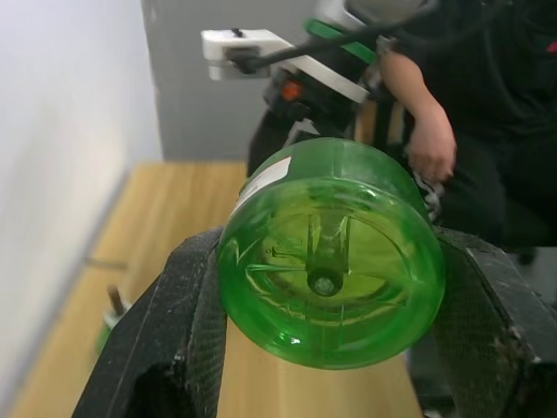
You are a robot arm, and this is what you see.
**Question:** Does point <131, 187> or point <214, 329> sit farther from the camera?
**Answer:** point <131, 187>

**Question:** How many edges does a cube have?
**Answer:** Twelve

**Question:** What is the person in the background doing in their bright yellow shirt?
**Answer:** The person's clothing is black, not bright yellow.

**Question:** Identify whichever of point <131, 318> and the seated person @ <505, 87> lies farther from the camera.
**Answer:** seated person @ <505, 87>

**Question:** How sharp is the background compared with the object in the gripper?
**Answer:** Blurrier and less sharp

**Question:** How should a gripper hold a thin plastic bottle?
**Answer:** Gently, without crushing its sides

